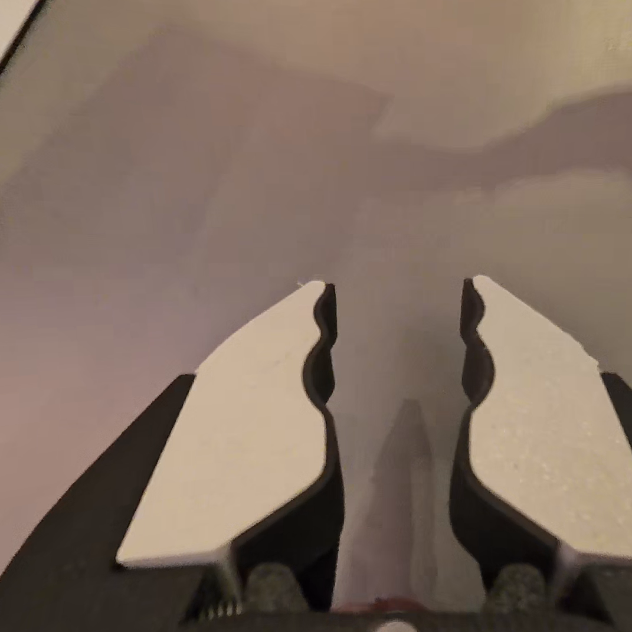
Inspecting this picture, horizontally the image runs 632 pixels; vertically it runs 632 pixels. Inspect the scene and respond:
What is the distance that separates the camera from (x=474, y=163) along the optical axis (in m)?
0.193

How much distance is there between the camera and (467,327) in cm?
12.0

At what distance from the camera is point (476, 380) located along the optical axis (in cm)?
9.5

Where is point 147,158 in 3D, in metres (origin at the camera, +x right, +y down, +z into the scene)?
(-0.070, -0.068, 0.224)

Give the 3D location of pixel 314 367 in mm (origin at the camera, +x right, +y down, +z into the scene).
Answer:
(1, 10, 97)

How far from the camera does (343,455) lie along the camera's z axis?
17.9cm

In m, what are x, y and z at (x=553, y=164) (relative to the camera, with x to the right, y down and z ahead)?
(0.101, -0.064, 0.186)

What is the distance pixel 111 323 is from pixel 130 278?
0.019 meters

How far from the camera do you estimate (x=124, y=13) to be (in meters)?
0.245

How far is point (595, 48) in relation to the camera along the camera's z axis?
0.193 meters

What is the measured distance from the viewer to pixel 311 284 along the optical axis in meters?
0.123

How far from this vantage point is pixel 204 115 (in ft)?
0.735

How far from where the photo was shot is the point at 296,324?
109 mm
